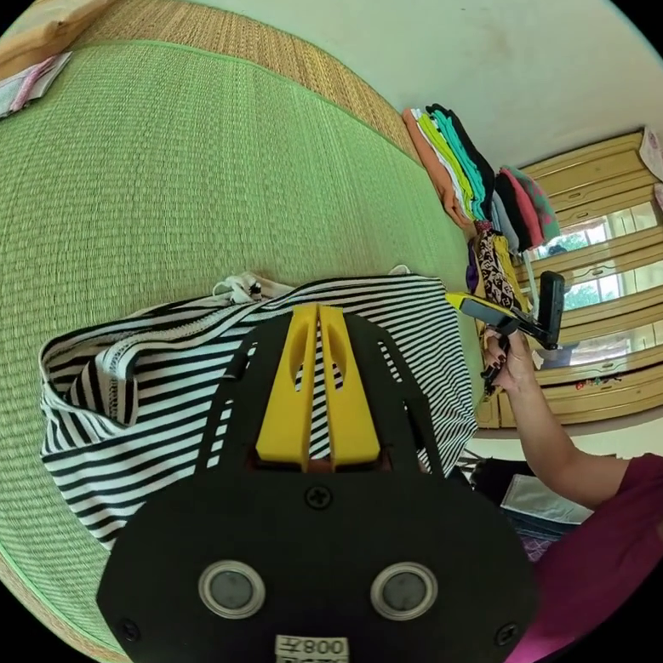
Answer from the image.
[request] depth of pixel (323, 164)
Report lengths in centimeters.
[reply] Approximately 31.9 cm.
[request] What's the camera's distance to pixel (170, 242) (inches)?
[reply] Approximately 6.6 in.
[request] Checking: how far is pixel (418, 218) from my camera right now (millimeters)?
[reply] Approximately 543 mm.
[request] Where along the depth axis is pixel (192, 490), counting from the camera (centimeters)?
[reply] Approximately 4.6 cm.
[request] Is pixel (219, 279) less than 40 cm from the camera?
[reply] Yes.
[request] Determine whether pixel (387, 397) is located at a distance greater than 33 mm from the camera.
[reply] Yes.
